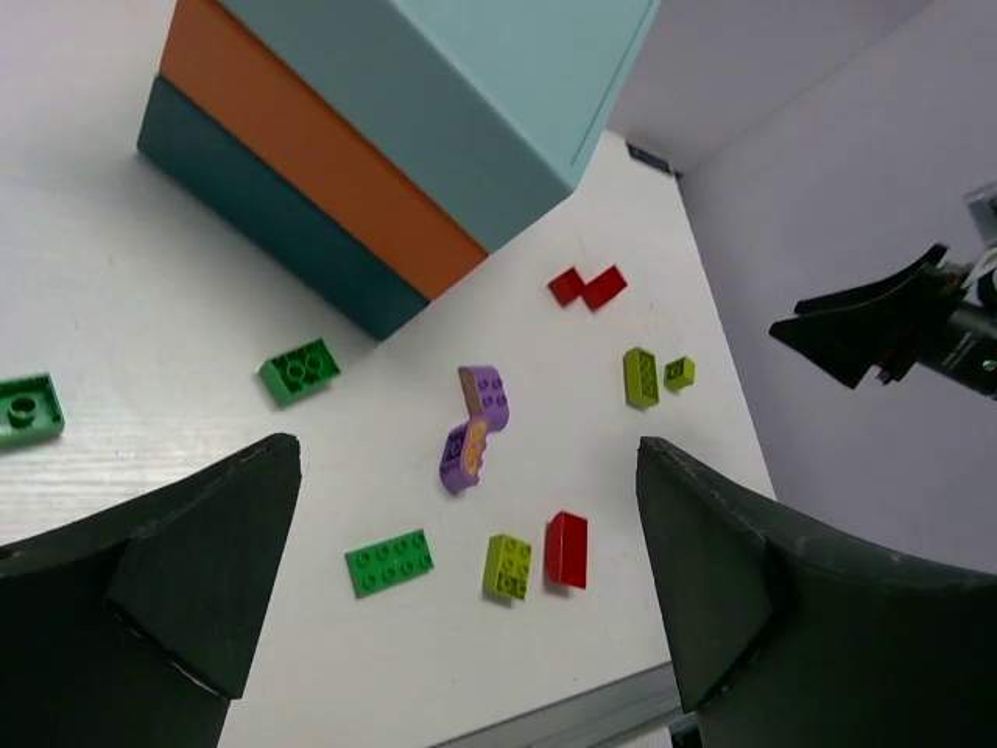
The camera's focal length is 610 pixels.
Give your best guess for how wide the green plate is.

Maybe 1.3 in.

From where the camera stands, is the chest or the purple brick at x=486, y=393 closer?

The closer one is the chest.

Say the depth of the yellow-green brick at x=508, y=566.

Around 19.4 in.

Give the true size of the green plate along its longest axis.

2.5 in end to end.

